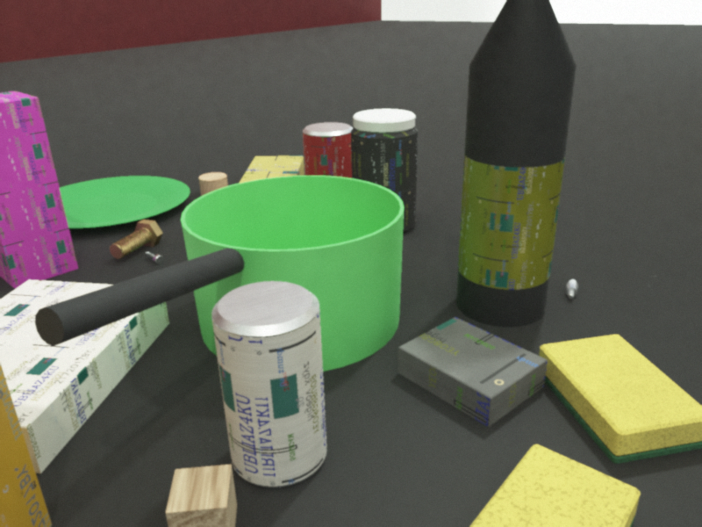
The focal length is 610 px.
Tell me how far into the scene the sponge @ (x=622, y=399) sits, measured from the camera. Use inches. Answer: About 16.9 inches
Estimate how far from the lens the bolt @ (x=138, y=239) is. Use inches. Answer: About 29.4 inches
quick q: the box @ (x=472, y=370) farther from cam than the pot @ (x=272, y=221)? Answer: No
